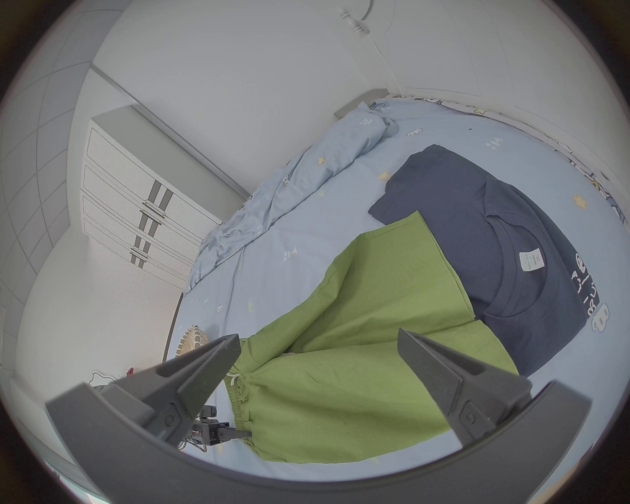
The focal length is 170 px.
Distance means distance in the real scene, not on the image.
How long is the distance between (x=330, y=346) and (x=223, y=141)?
173.8 centimetres

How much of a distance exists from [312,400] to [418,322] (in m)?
0.194

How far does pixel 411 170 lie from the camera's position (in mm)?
331

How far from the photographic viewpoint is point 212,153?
130.6 cm

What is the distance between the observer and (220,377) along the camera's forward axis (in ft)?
0.210

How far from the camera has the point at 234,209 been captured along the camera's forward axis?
4.857ft

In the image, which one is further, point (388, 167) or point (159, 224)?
point (159, 224)

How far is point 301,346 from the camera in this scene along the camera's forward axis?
0.961ft

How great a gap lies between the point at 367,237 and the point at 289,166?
56.4 cm

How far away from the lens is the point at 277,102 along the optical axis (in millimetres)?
1076

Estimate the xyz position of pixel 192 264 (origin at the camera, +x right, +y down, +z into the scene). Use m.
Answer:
(-1.352, 0.130, 1.639)

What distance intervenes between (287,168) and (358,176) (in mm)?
378

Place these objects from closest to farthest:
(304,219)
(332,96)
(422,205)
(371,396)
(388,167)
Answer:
(371,396) < (422,205) < (388,167) < (304,219) < (332,96)

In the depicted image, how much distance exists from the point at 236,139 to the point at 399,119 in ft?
4.462

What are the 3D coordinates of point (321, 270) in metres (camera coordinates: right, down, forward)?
(0.018, 0.040, 0.380)

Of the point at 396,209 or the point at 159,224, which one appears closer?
the point at 396,209

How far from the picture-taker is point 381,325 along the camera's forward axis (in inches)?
9.18

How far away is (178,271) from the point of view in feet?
5.578

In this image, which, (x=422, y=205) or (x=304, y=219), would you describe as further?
(x=304, y=219)

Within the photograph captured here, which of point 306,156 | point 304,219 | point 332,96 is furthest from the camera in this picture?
point 332,96

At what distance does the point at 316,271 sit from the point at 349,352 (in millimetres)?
218

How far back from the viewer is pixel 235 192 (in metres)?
1.606

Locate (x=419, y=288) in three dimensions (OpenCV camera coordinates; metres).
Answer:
(0.156, 0.053, 0.223)
